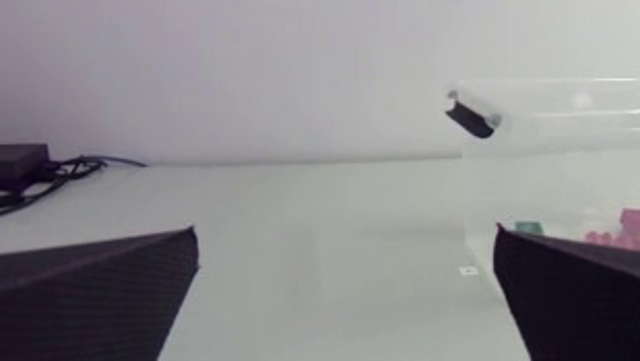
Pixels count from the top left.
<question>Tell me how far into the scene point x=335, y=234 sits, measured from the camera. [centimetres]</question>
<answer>55.0 cm from the camera.</answer>
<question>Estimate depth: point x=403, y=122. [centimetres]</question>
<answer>The depth is 78.7 cm.</answer>
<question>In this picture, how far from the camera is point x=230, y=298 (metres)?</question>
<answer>0.429 m.</answer>
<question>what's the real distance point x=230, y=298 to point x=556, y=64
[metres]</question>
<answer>0.676 m</answer>
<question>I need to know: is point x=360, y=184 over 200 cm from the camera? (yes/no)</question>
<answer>No.</answer>
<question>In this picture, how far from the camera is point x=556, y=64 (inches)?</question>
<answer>I'd estimate 29.3 in.</answer>
